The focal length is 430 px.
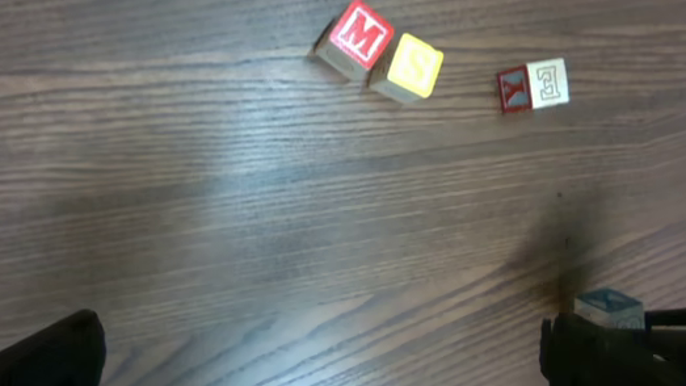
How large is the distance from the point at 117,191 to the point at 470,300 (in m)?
0.244

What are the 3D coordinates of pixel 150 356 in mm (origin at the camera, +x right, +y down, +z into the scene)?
(-113, 96, 244)

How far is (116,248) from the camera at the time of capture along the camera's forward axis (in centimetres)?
23.4

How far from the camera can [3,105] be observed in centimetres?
21.2

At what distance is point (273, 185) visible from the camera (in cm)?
26.1

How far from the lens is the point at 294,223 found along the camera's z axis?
0.267m

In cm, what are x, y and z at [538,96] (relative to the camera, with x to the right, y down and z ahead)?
(12.7, -6.3, 28.2)

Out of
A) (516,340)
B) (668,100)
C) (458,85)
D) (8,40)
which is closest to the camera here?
(8,40)

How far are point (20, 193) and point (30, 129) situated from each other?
0.115 feet

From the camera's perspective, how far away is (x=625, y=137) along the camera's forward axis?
0.347 metres

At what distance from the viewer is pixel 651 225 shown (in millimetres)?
362

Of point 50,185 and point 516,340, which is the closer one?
point 50,185

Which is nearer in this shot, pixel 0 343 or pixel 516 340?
pixel 0 343

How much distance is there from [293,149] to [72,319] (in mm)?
189

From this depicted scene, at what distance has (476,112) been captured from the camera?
0.303m

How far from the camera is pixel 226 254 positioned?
25.4cm

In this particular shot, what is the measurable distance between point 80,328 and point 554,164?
32.6 centimetres

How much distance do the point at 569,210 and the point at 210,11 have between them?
0.292 metres

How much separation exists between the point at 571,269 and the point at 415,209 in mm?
144

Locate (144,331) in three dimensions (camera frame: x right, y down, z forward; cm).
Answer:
(-11.5, 8.1, 24.2)

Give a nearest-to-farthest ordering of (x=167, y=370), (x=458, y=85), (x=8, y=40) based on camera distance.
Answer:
(x=8, y=40)
(x=167, y=370)
(x=458, y=85)

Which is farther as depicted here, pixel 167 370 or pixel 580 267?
pixel 580 267

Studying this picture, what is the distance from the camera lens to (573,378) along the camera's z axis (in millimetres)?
87
